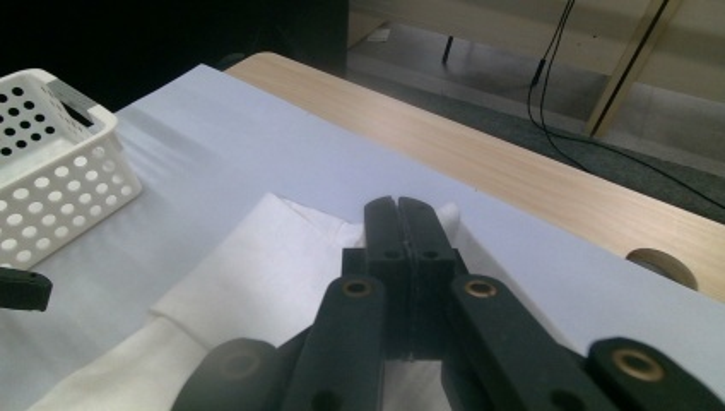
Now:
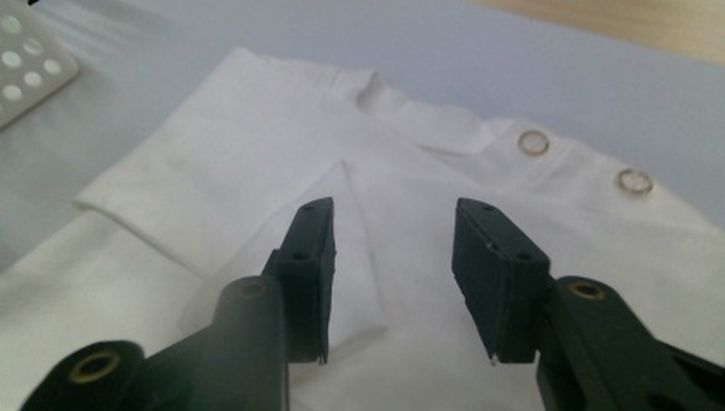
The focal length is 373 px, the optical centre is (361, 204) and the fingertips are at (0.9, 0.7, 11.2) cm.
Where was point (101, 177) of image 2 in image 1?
[169, 293]
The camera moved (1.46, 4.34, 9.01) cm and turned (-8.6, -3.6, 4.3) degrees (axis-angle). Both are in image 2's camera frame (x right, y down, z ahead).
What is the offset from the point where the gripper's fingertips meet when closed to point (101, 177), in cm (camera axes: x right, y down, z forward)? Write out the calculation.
Match in image 1: (169, 293)
Lens distortion: small
Without the rotation = (169, 293) rotated by (8.6, 3.6, -4.3) degrees = (207, 246)
Shift in x = 207 − 101 = 106 px
Pixels from centre = 207 − 361 = -154 px
Depth = (focal length × move right − pixels from centre × move ahead) / shift = (373 × 1.46 − (-154) × 9.01) / 106 = (544.58 − (-1387.54)) / 106 = 1932.12 / 106 = 18.2 cm
Right of the camera ≈ -12.8 cm
Down from the camera ≈ -1.4 cm
From the fingertips = (right, down, depth) − fingertips = (-12.8, -1.4, 18.2) − (0.9, 0.7, 11.2) = (-13.7, -2.1, 7.0) cm
If I closed now, would that point be between the fingertips? no
